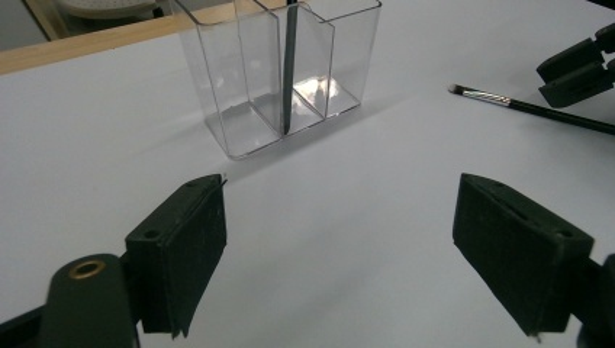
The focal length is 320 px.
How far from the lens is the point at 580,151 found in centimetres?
25.0

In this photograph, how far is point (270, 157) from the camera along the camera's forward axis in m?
0.238

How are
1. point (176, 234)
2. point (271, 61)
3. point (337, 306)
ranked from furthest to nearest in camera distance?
point (271, 61), point (337, 306), point (176, 234)

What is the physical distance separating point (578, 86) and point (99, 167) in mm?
368

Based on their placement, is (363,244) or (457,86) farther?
(457,86)

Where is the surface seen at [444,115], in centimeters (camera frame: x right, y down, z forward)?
(12.0, -5.1, 27.5)

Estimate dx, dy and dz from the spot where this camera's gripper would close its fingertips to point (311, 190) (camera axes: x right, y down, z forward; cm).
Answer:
(-0.7, 0.4, 10.5)

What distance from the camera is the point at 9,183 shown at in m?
0.216

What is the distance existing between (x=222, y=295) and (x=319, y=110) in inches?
5.93

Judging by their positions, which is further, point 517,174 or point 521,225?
point 517,174

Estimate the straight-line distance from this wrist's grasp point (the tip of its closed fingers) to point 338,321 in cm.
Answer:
8.7

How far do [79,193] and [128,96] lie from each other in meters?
0.107

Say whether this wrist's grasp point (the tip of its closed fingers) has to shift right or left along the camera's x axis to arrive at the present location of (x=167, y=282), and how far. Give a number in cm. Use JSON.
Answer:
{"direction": "left", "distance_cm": 3.9}

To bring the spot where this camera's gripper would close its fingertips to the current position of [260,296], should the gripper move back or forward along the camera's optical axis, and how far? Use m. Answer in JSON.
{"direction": "forward", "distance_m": 0.059}

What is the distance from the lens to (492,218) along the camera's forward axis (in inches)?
3.16

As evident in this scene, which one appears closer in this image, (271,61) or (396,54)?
(271,61)

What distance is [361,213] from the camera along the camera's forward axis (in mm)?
208

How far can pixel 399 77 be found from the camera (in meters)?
0.309

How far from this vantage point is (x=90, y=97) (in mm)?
277

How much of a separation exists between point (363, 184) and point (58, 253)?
0.639ft

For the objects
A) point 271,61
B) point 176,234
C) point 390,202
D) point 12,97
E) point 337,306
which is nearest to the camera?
point 176,234

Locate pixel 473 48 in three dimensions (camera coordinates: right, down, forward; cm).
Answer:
(18.5, -14.1, 35.0)

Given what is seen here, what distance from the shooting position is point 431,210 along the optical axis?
0.211 metres

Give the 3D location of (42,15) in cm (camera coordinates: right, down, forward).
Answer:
(-90.1, -54.0, 106.3)

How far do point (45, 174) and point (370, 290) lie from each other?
23.5 cm

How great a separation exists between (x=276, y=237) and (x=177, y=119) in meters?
0.140

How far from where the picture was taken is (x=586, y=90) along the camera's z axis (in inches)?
9.57
